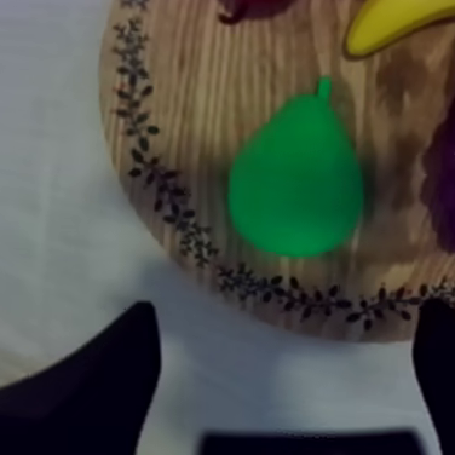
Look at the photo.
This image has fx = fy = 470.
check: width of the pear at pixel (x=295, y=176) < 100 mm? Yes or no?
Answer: yes
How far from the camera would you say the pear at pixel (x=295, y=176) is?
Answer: Roughly 21.9 cm from the viewpoint.
